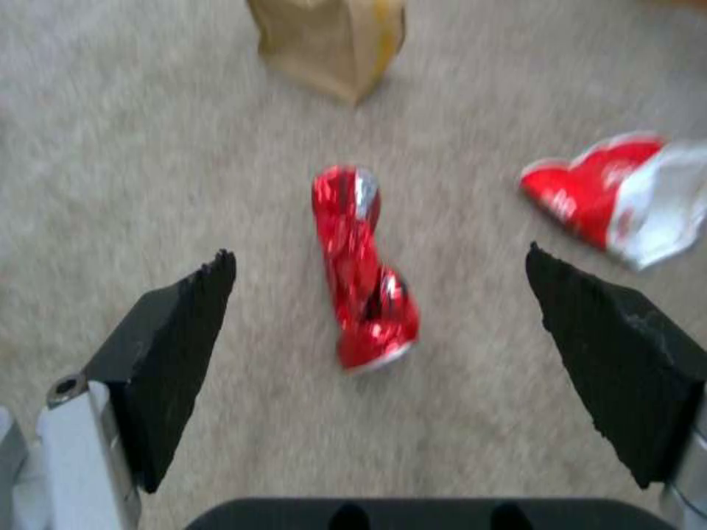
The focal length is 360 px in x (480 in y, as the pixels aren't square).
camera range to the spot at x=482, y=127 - 0.407 m
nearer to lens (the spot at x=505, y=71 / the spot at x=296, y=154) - the spot at x=296, y=154
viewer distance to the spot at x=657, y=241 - 0.310 m
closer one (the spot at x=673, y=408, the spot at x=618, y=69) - the spot at x=673, y=408
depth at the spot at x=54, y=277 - 0.274 m
